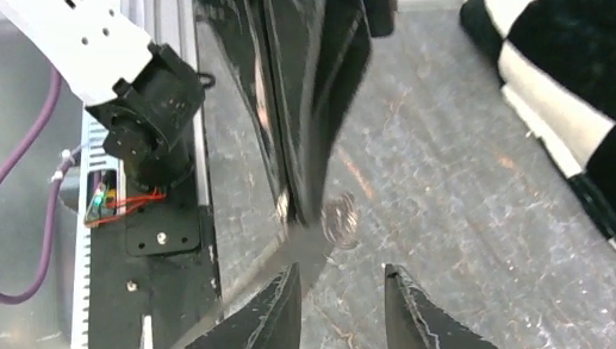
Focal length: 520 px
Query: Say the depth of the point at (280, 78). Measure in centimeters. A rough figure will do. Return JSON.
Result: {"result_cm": 17}
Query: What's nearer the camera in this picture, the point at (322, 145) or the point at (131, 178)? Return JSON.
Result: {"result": "point at (322, 145)"}
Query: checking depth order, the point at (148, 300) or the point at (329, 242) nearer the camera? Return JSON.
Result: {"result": "point at (329, 242)"}
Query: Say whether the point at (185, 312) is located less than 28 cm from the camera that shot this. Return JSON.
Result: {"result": false}
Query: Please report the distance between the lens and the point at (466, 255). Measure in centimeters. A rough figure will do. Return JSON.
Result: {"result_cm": 51}
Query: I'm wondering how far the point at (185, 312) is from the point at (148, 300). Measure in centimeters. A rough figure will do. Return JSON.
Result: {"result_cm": 4}
